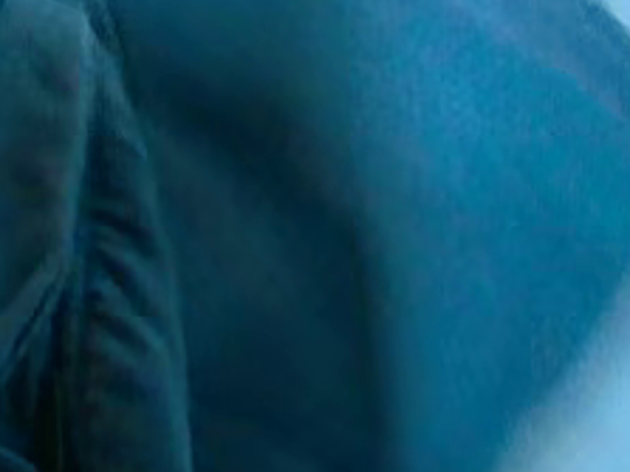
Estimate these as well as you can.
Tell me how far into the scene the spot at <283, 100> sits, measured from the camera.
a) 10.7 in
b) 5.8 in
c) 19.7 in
a
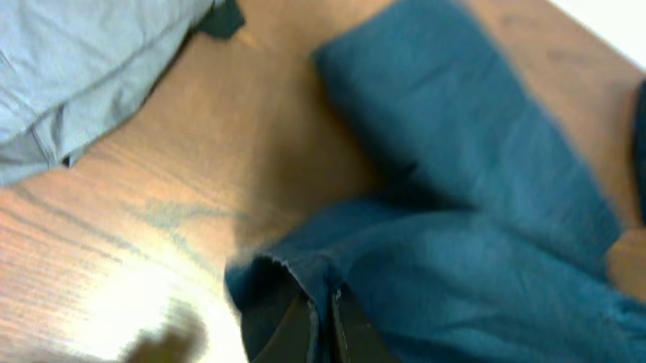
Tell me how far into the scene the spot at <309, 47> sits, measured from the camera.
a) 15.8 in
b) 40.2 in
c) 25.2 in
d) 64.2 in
a
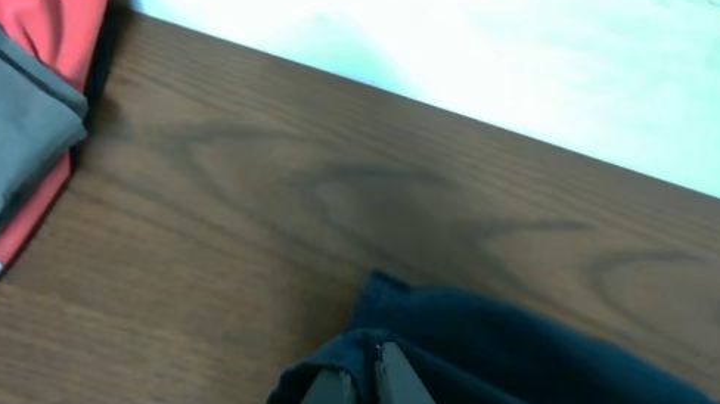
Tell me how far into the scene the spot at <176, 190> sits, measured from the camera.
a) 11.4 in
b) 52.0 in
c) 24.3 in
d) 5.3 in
a
